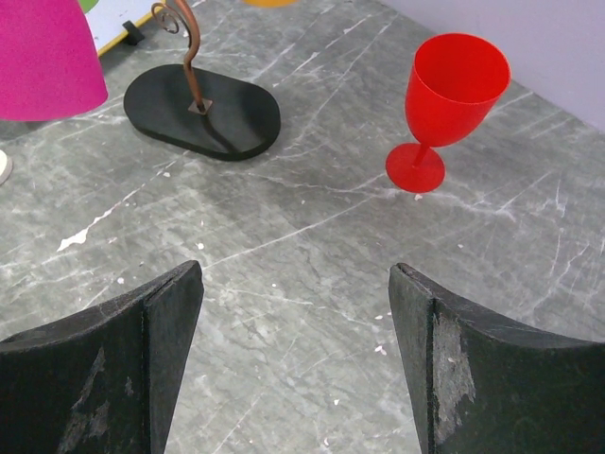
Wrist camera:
The arm's lateral step to align the jaws with the red goblet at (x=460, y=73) is 14.9 cm right.
Moving straight along its axis, the tool tip reaches the level of the red goblet after 26.1 cm.
